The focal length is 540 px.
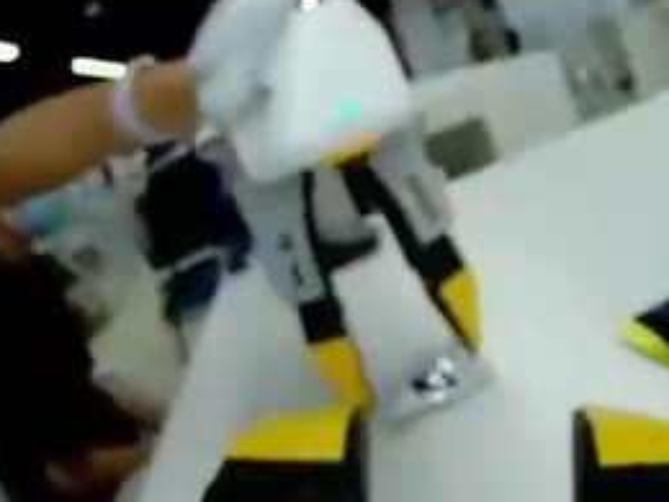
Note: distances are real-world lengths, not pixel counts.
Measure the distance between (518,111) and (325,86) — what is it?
200.1 cm

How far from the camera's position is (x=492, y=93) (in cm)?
199.3

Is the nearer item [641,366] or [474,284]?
[641,366]

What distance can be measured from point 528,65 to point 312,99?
2064 mm

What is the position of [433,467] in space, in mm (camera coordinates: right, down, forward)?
(36, 90, 212)

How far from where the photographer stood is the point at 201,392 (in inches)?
15.06

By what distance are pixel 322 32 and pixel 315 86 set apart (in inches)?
0.85

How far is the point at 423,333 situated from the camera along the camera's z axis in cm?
32.7

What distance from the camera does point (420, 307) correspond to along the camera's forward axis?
0.36 m

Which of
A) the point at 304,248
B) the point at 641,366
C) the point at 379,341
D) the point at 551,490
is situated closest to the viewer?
the point at 551,490

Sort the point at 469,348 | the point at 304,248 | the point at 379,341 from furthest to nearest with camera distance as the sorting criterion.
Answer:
the point at 379,341
the point at 469,348
the point at 304,248

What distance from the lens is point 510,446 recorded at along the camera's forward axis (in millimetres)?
201

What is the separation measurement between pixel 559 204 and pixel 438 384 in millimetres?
229

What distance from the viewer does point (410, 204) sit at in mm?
257

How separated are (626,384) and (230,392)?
0.844ft

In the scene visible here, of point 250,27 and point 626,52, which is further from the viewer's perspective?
point 626,52

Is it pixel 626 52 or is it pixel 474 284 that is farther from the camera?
pixel 626 52

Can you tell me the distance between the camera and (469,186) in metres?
0.60

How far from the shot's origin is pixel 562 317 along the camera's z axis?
26.9 centimetres

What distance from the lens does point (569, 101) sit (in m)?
1.98

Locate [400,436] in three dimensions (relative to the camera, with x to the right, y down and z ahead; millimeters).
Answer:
(27, 86, 242)

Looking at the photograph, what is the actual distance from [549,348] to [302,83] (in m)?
0.17

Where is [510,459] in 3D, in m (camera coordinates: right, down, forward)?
(0.064, 0.083, 0.195)
